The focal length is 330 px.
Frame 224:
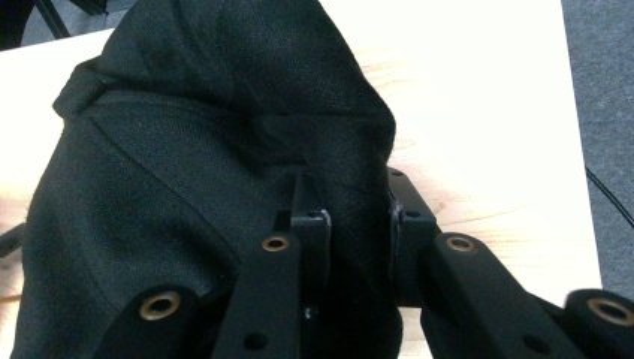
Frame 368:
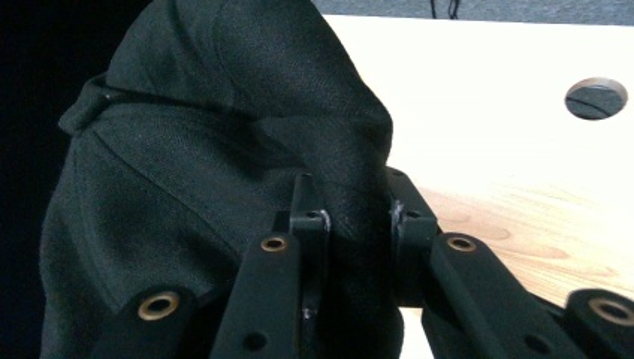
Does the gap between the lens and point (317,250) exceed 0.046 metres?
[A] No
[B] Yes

[B] Yes

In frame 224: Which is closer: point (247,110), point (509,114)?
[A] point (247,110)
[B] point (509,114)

[A] point (247,110)

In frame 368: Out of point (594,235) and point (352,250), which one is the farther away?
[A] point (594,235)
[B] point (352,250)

[A] point (594,235)

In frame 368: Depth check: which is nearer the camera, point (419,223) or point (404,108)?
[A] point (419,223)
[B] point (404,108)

[A] point (419,223)

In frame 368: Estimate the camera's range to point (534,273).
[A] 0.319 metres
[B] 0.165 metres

[A] 0.319 metres

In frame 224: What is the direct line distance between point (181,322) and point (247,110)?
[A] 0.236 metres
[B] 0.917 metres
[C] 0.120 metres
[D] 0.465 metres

[C] 0.120 metres

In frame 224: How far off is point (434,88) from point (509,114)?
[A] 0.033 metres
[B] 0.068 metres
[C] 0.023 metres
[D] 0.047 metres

[B] 0.068 metres

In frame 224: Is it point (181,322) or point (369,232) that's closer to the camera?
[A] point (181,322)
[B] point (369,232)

[A] point (181,322)

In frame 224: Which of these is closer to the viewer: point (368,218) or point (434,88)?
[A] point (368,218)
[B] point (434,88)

[A] point (368,218)

